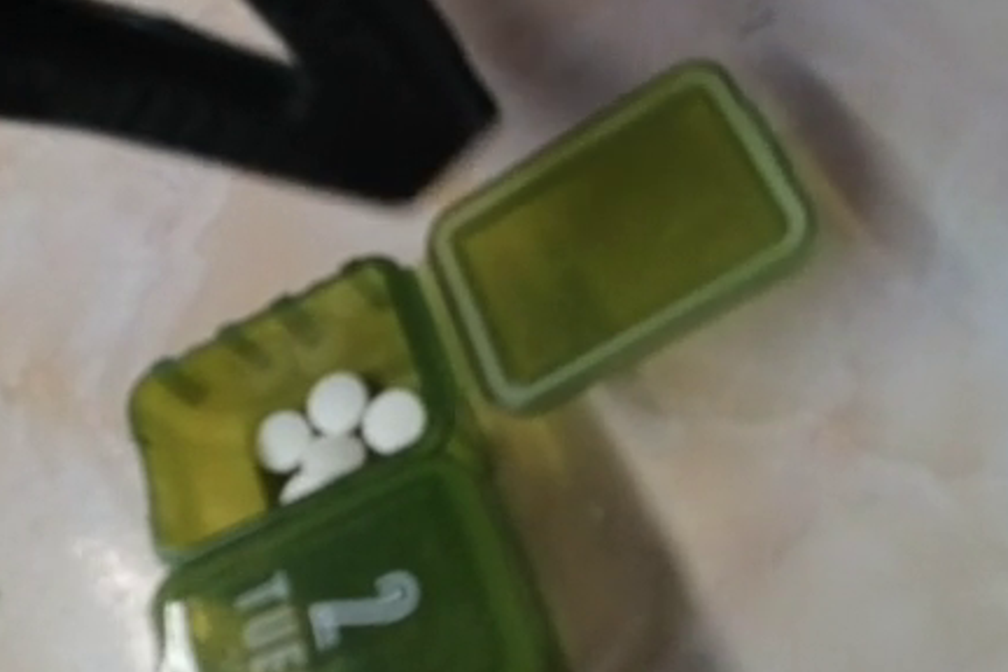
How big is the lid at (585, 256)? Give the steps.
Real size ≈ 4.0 cm
Edge pixels: (460, 332), (776, 142)
Size in pixels = sqrt((776 - 460)^2 + (332 - 142)^2) = 369 px
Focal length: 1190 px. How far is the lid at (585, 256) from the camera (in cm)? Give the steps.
Depth = focal length * real size / size in pixels = 1190 * 4.0 / 369 = 12.9 cm
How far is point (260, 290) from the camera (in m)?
0.17
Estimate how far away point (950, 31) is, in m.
0.14
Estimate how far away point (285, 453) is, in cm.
15.7
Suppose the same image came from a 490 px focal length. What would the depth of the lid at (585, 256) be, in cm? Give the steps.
Depth = focal length * real size / size in pixels = 490 * 4.0 / 369 = 5.3 cm
